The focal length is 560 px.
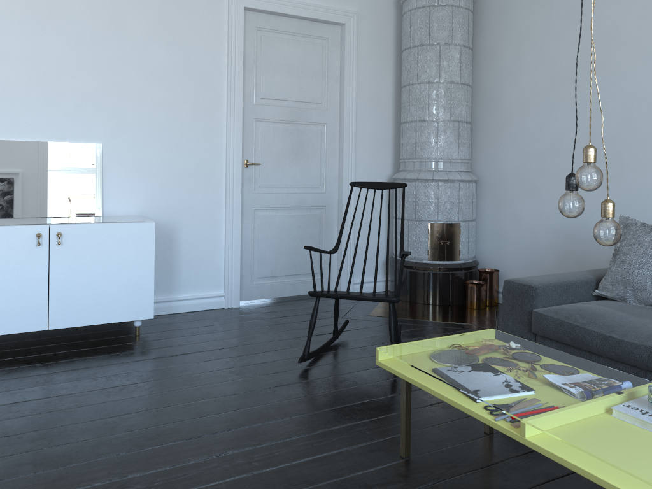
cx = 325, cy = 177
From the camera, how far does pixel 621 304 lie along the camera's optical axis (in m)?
2.94

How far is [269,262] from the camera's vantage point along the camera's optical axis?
460 cm

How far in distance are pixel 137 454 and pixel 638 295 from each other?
98.3 inches

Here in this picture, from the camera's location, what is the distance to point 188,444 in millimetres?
2165

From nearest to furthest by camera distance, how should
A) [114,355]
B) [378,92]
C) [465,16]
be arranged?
1. [114,355]
2. [465,16]
3. [378,92]

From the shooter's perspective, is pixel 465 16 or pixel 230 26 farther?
pixel 465 16

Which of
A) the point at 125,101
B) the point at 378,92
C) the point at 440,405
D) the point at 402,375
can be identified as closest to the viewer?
the point at 402,375

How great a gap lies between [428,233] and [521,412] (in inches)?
250

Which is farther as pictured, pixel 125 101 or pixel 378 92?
pixel 378 92

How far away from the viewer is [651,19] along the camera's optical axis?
3584 millimetres

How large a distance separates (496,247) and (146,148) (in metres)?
2.93

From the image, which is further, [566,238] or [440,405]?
[566,238]

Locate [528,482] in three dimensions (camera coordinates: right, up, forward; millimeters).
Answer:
(698, -1051, 1929)

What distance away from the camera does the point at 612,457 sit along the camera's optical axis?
8.88 metres

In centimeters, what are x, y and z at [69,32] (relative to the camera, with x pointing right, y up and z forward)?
(-174, 98, 381)

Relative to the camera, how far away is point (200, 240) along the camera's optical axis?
427 cm

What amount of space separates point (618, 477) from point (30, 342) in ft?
10.7

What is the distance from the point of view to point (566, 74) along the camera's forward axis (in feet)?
13.6

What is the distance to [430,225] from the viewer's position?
15.0 feet

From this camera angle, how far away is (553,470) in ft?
6.59

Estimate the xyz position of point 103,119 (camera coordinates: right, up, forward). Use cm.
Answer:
(-155, 41, 392)

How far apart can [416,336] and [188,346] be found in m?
1.45

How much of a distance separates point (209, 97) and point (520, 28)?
254 centimetres
